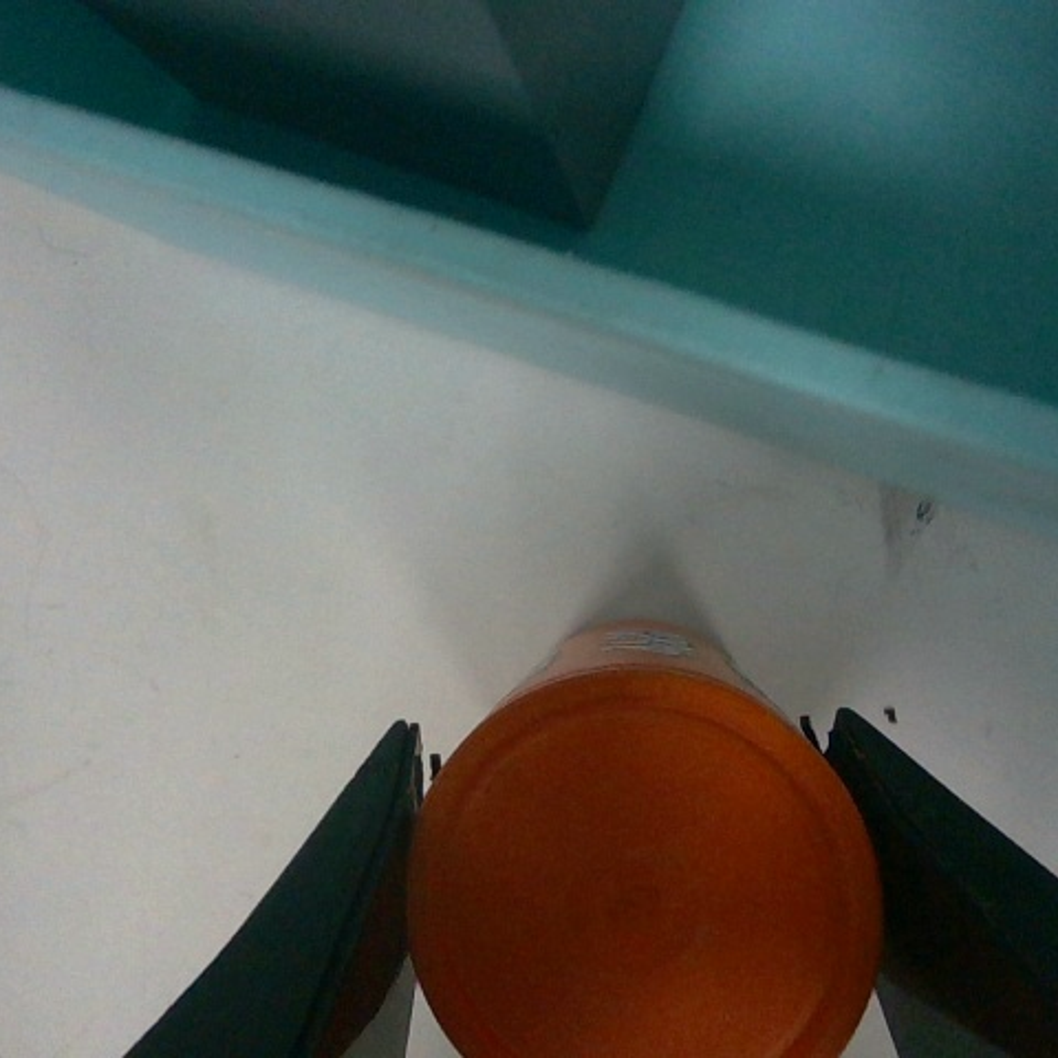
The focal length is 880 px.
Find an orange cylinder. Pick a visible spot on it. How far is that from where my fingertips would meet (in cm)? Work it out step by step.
Where the fingertips would meet: pixel (582, 736), depth ≈ 10.0 cm
Orange cylinder: pixel (646, 876), depth ≈ 8.0 cm
Ahead = object depth - fingertip depth = 8.0 - 10.0 = -2.0 cm
Right of the fingertips ≈ 0.4 cm
Down from the fingertips ≈ 0.8 cm
Straight-line distance = sqrt(ahead^2 + right^2 + down^2) = sqrt((-2.0)^2 + 0.4^2 + 0.8^2) = 2.2 cm
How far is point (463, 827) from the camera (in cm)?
8.3
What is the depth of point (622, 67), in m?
0.141
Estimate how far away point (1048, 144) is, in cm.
14.6
